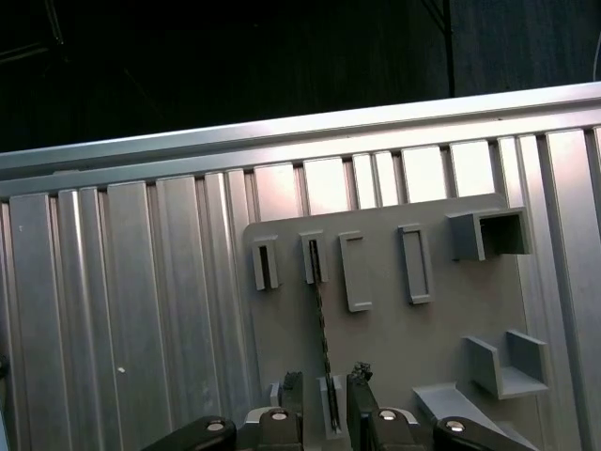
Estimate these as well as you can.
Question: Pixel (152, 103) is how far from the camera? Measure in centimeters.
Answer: Pixel (152, 103) sits about 113.9 cm away.

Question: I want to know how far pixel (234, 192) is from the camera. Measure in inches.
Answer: Roughly 11.7 in.

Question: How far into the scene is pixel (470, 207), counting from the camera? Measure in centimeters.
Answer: Approximately 29.2 cm.

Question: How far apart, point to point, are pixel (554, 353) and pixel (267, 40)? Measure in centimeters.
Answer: Approximately 113.9 cm.

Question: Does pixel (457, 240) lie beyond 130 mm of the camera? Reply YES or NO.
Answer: YES.

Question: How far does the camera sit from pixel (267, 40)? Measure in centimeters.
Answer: 114.9 cm from the camera.

